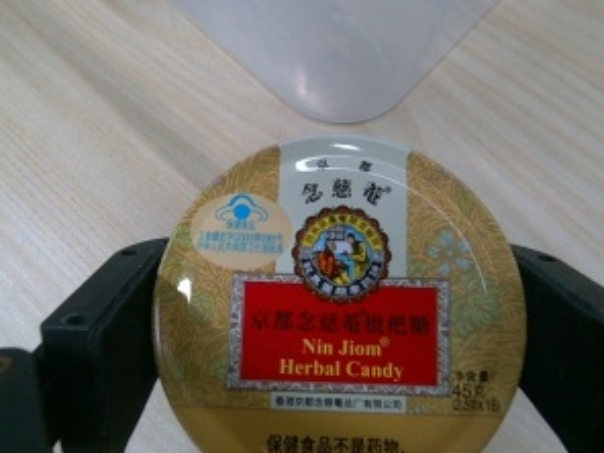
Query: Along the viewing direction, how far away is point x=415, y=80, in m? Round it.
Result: 0.17 m
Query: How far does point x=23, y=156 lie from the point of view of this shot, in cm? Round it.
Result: 16 cm
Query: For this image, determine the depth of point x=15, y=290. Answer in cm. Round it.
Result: 14 cm
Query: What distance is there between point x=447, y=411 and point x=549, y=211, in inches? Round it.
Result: 5 in
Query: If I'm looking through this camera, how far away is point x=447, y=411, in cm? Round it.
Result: 7 cm
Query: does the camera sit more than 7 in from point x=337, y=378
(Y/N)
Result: N
